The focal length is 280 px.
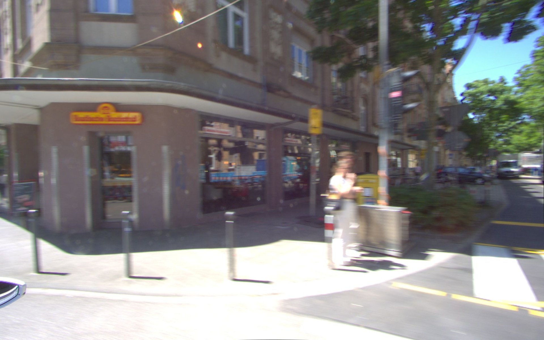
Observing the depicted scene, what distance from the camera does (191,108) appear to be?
737cm

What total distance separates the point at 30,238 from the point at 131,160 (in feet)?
8.56

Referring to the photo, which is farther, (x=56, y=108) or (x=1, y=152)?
(x=1, y=152)

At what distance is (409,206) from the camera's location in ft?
24.1

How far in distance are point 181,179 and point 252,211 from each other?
111 inches

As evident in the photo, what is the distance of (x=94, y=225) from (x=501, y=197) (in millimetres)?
18183

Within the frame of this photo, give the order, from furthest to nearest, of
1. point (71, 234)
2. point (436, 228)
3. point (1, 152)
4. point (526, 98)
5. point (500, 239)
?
point (526, 98)
point (1, 152)
point (436, 228)
point (71, 234)
point (500, 239)

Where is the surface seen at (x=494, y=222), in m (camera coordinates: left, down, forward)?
(-6.40, 1.32, 8.01)

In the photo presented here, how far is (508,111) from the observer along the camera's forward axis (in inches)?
926

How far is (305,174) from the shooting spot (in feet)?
43.1

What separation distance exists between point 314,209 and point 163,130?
4.69m

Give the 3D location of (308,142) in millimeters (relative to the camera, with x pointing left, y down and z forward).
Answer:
(-1715, -1469, 13161)

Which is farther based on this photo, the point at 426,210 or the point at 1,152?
the point at 1,152

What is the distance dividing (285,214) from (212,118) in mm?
3621

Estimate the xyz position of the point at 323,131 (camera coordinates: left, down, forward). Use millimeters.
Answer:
(-2262, -1849, 12198)

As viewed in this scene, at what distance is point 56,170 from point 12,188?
3.63 m

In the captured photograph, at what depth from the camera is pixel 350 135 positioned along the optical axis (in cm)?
1453

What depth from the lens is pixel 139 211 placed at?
6.91m

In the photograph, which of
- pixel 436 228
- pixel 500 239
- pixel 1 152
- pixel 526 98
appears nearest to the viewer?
pixel 500 239

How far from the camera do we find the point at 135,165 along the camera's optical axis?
6.89 m

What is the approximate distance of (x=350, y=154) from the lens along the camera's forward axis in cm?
1733

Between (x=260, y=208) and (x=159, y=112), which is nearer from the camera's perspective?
(x=159, y=112)

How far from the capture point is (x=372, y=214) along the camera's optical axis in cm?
498
